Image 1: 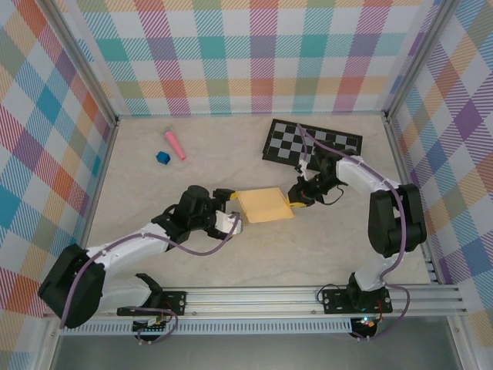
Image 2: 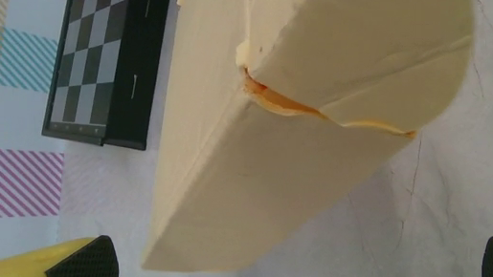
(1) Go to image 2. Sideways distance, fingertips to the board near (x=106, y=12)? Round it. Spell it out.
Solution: Left by nineteen centimetres
